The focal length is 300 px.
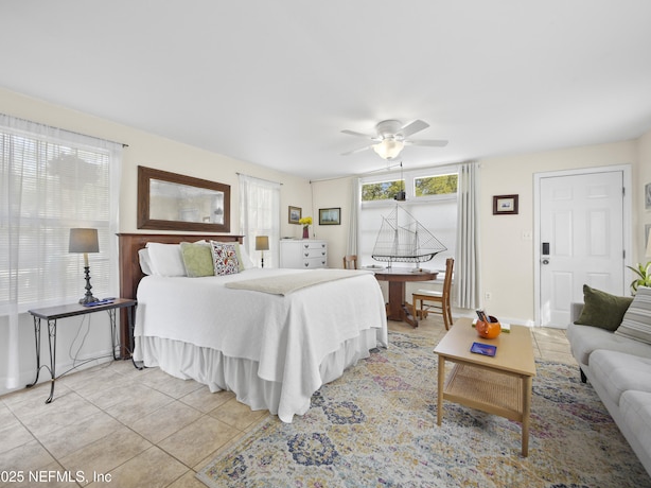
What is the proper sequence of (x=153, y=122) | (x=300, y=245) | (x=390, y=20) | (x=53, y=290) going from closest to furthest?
(x=390, y=20)
(x=53, y=290)
(x=153, y=122)
(x=300, y=245)

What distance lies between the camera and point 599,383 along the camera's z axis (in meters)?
1.83

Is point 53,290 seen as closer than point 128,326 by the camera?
Yes

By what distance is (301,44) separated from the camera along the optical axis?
74.4 inches

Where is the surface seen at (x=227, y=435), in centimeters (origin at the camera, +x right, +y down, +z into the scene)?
(-60, 117, 184)

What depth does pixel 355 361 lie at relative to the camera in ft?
9.37

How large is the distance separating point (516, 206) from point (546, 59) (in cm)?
259

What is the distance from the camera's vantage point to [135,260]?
3065mm

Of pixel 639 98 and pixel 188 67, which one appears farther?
pixel 639 98

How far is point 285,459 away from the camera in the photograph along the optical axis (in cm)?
163

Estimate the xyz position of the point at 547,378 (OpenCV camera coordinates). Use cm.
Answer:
(187, 114, 259)

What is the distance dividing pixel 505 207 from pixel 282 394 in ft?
13.0

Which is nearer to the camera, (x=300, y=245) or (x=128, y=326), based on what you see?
(x=128, y=326)

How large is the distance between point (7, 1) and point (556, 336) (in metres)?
5.50

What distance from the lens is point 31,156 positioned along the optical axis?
8.11ft

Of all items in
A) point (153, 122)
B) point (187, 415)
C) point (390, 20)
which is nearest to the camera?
point (390, 20)

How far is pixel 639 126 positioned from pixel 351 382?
3967mm

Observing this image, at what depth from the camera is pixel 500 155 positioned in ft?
14.0

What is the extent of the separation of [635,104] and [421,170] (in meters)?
2.51

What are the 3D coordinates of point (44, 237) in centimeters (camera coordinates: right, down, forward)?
(-240, -6, 254)

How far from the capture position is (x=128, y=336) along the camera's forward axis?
3.05 m

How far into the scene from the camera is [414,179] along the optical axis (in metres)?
5.07

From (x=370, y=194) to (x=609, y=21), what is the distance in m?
3.85
